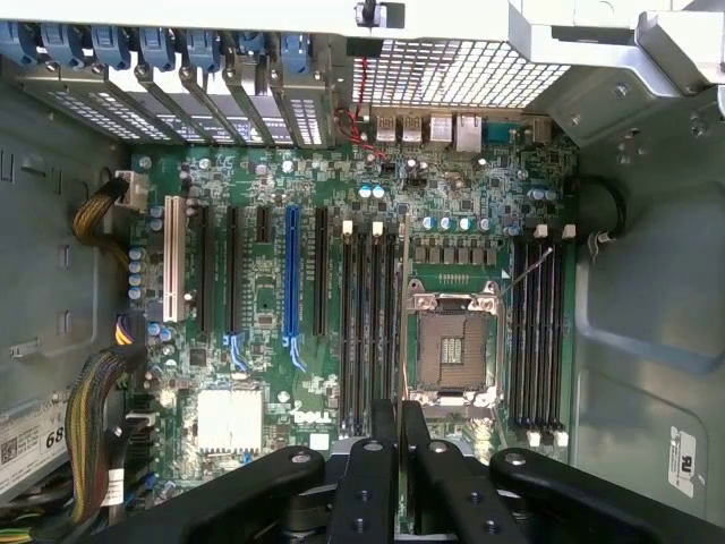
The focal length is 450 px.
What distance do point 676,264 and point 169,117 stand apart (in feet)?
0.96

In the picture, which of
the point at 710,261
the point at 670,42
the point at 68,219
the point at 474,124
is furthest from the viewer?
the point at 474,124

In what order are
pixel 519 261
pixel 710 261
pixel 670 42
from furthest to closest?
pixel 519 261
pixel 710 261
pixel 670 42

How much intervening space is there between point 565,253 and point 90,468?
33.2 centimetres

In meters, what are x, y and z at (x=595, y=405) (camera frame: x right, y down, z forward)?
(0.159, 0.087, 0.302)

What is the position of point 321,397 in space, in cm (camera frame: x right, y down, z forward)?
(-2.9, 8.7, 32.4)

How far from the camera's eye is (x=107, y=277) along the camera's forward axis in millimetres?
299

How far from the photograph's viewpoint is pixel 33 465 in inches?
9.34

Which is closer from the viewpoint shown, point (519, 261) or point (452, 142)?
point (452, 142)

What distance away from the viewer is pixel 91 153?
280 mm

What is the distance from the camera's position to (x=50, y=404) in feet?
0.81

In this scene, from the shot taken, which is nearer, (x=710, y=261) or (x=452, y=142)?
(x=710, y=261)

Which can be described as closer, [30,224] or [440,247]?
[30,224]

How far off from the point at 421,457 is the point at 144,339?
26.7 cm

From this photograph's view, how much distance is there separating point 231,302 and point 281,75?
0.16 meters

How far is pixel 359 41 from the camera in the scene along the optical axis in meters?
0.18

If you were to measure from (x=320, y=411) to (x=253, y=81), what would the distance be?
22.2 cm

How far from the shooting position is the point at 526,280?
1.070ft

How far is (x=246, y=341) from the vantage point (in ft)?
1.05

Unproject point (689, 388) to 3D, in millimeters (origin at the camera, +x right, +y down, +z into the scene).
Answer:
(162, 55, 218)

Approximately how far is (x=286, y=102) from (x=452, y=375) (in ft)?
0.71

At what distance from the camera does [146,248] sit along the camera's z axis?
31.5cm

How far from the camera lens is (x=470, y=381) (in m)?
0.33
